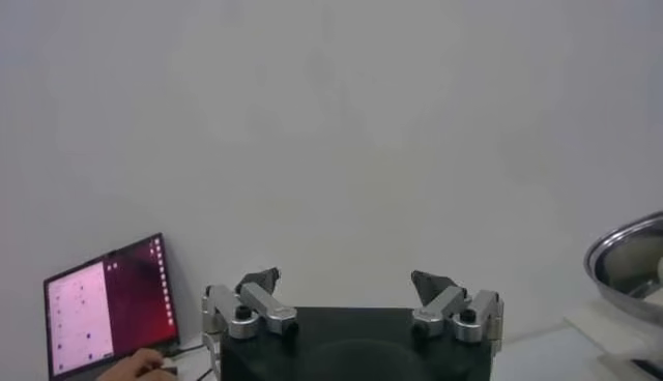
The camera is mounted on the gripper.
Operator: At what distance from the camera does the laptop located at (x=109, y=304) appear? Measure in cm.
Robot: roughly 79 cm
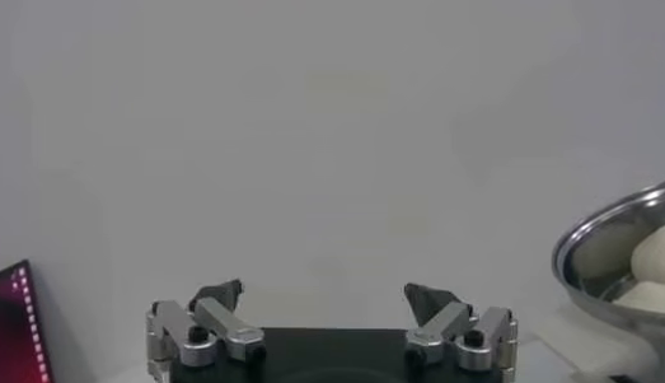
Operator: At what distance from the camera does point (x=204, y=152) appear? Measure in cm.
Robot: roughly 67 cm
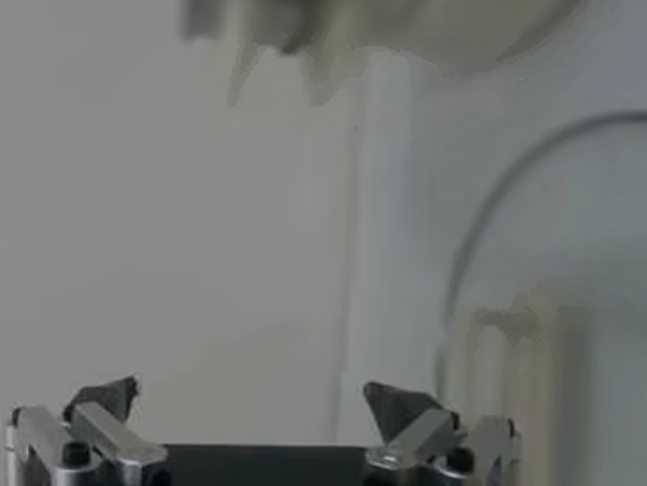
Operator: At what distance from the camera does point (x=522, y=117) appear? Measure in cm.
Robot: roughly 39 cm
